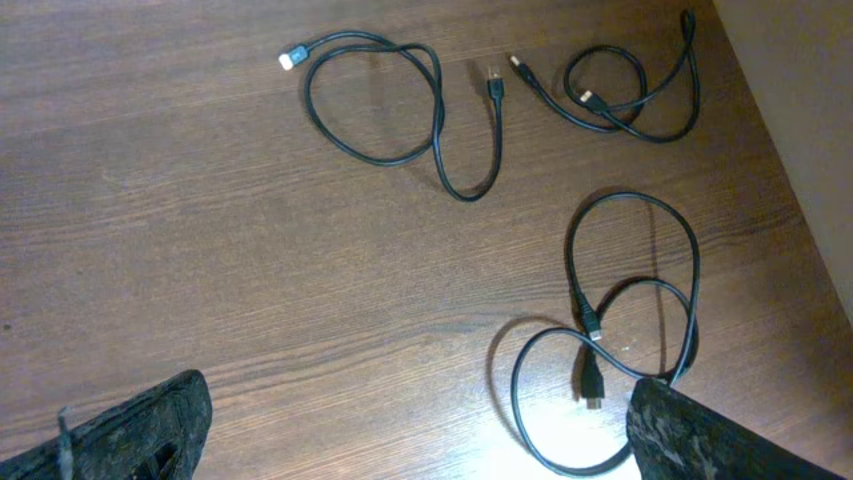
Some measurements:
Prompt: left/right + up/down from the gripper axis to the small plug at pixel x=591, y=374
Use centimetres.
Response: right 16 / down 22

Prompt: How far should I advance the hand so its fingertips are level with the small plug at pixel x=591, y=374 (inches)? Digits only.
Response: 10

